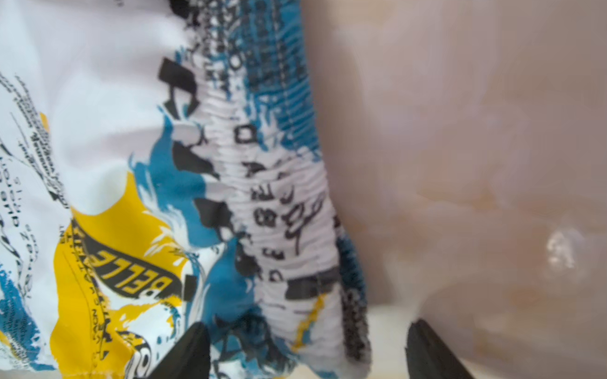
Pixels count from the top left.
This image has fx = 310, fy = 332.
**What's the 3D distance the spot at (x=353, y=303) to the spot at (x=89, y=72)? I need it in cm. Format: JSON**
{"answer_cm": 10.1}

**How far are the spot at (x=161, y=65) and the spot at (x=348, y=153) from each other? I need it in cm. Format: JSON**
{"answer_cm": 5.6}

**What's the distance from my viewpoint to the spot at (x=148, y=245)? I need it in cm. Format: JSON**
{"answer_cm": 12.3}

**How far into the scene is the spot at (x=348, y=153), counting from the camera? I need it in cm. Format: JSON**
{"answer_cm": 9.0}

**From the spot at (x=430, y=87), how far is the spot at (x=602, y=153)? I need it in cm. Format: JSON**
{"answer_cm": 3.8}

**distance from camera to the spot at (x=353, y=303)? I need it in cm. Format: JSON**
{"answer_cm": 9.7}

